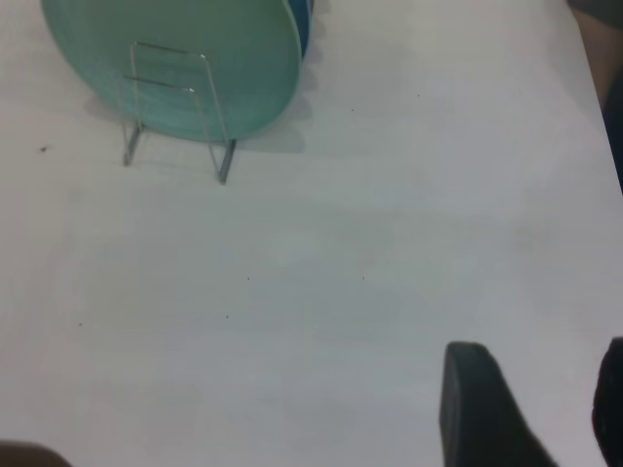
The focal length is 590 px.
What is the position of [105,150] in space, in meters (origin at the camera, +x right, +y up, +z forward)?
(-0.176, 0.077, 0.521)

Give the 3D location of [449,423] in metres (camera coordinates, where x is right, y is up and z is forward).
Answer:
(0.028, -0.036, 0.117)

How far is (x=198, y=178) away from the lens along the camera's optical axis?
1.679 feet

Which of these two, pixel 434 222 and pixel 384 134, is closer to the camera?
pixel 434 222

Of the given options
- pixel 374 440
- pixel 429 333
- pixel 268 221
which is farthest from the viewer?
pixel 268 221

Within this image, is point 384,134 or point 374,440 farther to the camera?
point 384,134

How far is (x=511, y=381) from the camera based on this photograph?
43.5 centimetres

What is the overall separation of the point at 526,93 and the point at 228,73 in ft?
0.968

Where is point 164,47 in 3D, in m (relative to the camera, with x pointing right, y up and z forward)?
(-0.117, 0.158, 0.492)

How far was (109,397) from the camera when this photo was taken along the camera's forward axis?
412mm

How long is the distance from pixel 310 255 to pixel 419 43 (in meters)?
0.280

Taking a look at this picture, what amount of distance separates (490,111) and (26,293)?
1.436ft

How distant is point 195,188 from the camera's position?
1.662 feet

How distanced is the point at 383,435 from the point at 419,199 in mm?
204

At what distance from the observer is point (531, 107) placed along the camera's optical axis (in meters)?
0.578

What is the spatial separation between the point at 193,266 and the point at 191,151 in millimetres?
116

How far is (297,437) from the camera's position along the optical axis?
0.405 metres

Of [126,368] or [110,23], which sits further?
[110,23]

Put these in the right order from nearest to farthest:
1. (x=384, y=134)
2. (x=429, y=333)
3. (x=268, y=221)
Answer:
(x=429, y=333)
(x=268, y=221)
(x=384, y=134)

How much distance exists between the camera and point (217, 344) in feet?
1.429

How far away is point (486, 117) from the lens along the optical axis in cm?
56.9

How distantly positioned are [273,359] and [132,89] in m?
0.264

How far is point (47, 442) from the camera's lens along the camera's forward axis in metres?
0.395
